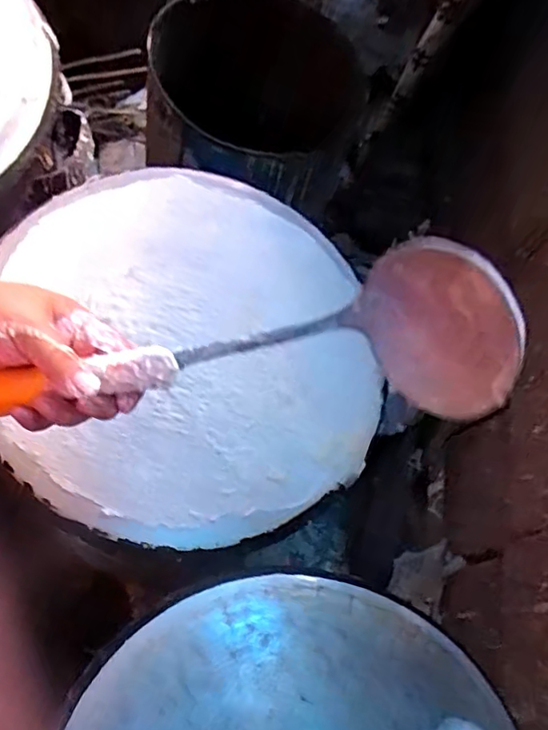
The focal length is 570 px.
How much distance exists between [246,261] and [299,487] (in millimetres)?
221

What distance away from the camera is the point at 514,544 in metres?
0.71

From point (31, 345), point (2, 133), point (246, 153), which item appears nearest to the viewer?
point (31, 345)

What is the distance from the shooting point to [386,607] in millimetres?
459

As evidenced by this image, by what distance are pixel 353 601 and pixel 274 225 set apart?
0.36 metres

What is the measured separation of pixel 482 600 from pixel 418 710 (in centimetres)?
32.6

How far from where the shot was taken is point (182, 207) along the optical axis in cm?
59.7

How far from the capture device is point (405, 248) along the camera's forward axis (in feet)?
1.04

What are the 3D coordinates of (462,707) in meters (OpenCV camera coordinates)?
(0.148, 0.275, 0.428)

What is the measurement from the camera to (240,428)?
49.0cm

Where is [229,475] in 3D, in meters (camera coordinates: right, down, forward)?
(-0.041, 0.098, 0.471)

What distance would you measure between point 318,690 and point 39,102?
0.60 metres

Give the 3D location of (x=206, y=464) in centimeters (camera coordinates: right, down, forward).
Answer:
(-6.0, 8.9, 46.9)

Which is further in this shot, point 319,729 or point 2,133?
point 2,133

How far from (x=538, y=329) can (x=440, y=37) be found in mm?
440

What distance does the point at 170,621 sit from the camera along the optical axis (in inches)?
15.96

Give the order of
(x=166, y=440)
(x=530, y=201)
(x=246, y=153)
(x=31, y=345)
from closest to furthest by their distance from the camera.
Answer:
(x=31, y=345)
(x=166, y=440)
(x=246, y=153)
(x=530, y=201)

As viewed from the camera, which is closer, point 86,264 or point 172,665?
point 172,665

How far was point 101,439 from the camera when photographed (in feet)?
1.51

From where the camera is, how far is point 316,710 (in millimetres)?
391

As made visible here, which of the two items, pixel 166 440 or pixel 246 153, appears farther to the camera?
pixel 246 153

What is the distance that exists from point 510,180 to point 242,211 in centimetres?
70.9

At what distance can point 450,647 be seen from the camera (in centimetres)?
45.6
